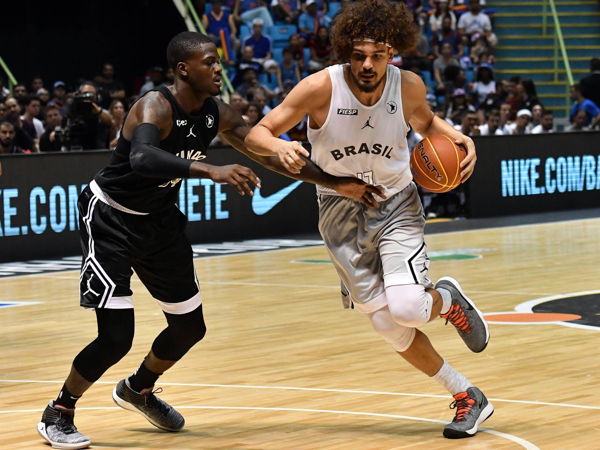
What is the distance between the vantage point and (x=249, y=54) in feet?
58.9

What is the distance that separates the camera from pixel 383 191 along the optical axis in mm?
4888

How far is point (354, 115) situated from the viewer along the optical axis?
476 cm

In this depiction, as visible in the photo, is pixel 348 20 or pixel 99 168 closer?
pixel 348 20

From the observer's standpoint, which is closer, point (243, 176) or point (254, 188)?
point (243, 176)

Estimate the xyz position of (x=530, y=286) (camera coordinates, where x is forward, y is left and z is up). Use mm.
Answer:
(9433, -2027, -541)

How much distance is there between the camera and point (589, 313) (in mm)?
8010

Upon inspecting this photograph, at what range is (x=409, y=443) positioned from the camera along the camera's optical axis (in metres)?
4.66

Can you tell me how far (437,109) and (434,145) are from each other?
1267 centimetres

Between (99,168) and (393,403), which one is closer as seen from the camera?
(393,403)

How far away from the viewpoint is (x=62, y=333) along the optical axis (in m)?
7.73

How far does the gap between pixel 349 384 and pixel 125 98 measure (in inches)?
465

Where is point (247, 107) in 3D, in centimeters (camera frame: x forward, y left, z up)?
(1500, 74, 165)

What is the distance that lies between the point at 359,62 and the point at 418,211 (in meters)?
0.77

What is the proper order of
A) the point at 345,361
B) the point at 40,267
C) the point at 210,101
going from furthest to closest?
1. the point at 40,267
2. the point at 345,361
3. the point at 210,101

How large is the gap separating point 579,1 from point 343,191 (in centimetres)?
2036

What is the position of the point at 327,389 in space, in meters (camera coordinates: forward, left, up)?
(5.79, -0.15, -0.89)

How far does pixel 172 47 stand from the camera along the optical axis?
4.77m

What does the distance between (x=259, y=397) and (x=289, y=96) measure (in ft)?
5.65

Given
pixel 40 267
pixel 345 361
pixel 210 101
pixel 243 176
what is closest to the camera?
pixel 243 176

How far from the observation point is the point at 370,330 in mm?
7583

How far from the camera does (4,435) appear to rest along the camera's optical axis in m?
4.89

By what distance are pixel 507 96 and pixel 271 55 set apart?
4.22 metres
